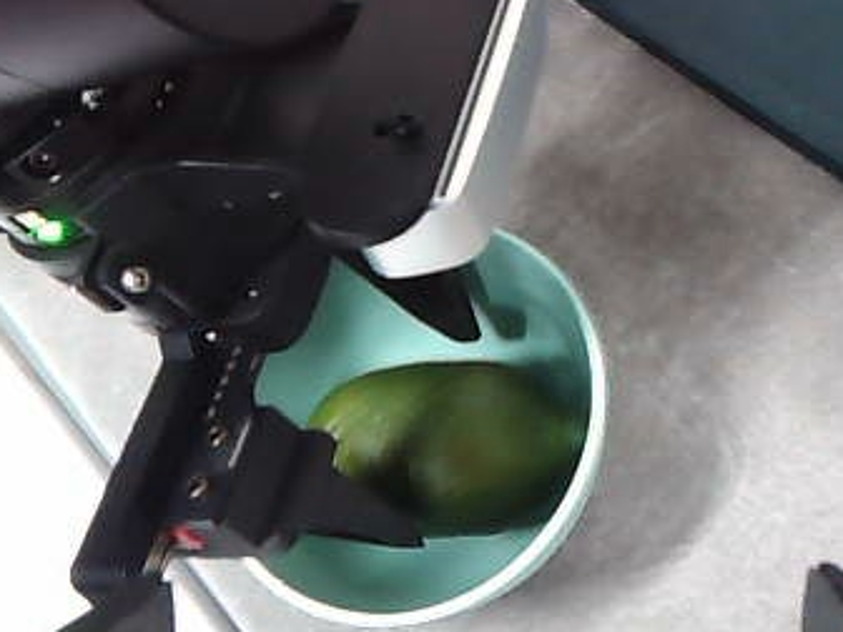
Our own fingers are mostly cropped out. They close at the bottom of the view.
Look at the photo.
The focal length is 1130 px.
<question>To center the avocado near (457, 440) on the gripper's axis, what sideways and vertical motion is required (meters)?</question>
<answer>Go 0.009 m left and 0.068 m down.</answer>
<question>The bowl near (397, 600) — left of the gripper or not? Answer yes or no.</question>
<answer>Yes</answer>
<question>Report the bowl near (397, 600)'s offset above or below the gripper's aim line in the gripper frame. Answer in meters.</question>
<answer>Move 0.111 m down.</answer>
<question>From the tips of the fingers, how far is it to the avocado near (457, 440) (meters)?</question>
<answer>My estimate: 0.188 m.</answer>
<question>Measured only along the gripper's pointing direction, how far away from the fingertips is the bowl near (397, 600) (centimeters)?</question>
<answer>16.2 cm in the pointing direction.</answer>
